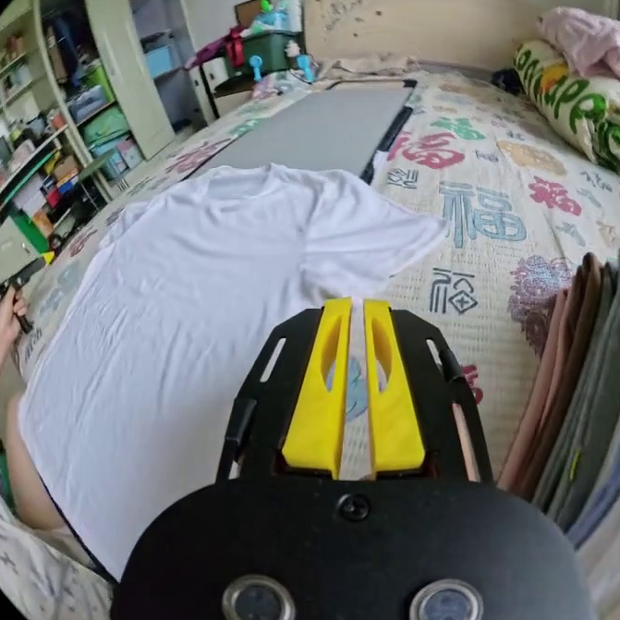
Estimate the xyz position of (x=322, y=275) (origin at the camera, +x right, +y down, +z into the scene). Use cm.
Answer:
(1.5, -4.4, 33.0)

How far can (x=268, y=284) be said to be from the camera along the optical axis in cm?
33.8

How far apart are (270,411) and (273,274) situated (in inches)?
11.23

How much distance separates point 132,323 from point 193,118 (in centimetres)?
345.0

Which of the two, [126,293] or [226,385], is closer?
[226,385]

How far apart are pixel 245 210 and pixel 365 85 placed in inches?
47.06

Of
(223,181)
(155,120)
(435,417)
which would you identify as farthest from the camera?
(155,120)

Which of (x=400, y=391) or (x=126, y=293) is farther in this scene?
(x=126, y=293)

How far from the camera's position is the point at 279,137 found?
0.66 metres

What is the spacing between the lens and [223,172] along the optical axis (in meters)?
0.55

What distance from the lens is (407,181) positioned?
1.418ft

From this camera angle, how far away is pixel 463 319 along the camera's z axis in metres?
0.27

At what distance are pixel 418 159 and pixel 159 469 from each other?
69.4 centimetres

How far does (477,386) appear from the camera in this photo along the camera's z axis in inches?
8.90

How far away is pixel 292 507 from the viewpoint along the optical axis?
0.04 metres

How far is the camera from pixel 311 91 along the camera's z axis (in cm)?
109.2

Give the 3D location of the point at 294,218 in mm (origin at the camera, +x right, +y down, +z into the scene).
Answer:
(-28, -146, 402)

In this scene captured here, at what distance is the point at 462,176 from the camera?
42.3 cm

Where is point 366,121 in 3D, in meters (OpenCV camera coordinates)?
(0.144, -0.550, 0.626)

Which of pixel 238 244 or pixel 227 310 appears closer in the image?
pixel 227 310

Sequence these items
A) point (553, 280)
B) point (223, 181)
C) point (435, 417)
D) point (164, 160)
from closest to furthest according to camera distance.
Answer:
1. point (435, 417)
2. point (553, 280)
3. point (223, 181)
4. point (164, 160)

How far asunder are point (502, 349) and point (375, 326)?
0.775 feet

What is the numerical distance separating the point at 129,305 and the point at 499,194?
2.291 ft
